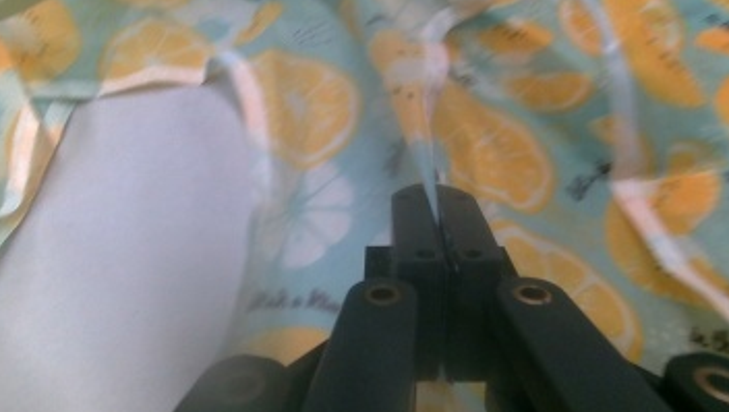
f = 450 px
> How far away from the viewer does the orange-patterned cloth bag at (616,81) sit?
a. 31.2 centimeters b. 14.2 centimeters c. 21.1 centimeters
b.
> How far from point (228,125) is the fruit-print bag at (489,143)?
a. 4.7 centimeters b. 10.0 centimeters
b.
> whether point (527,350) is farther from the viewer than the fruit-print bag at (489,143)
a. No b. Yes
a.
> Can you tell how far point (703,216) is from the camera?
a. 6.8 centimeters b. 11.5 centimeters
b.
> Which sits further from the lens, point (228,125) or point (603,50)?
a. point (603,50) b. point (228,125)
b.
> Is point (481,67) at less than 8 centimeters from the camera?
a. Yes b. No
b.
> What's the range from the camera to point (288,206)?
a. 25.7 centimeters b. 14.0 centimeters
b.
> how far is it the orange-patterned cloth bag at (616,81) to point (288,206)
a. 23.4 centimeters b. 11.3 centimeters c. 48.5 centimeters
b.
